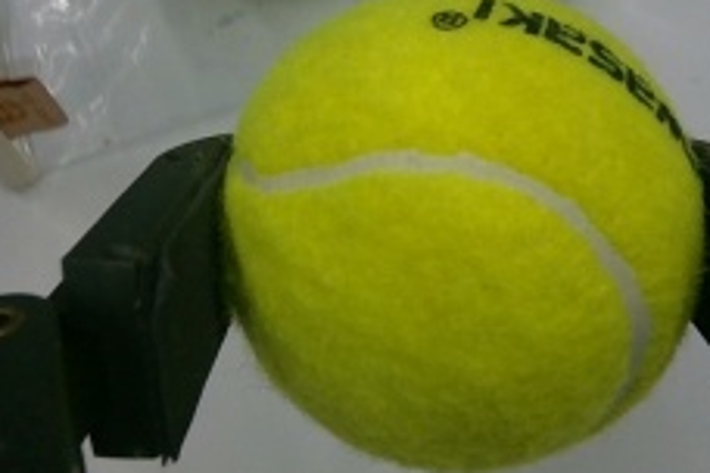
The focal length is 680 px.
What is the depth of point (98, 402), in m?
0.069
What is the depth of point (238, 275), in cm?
8.4
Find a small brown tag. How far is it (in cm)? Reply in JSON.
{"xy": [17, 101], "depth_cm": 18.9}
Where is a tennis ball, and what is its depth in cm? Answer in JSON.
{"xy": [465, 188], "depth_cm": 7.0}
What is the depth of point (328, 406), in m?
0.080
